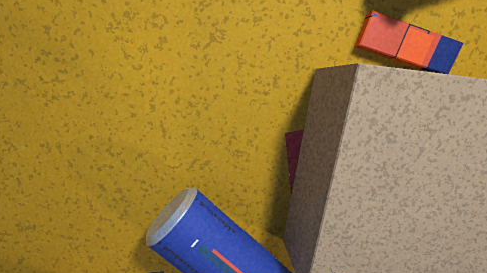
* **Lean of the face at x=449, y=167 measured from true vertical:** 90 deg
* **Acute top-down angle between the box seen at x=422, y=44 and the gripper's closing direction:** 15 deg
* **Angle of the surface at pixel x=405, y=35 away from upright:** 90 deg
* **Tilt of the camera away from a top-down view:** 12 deg
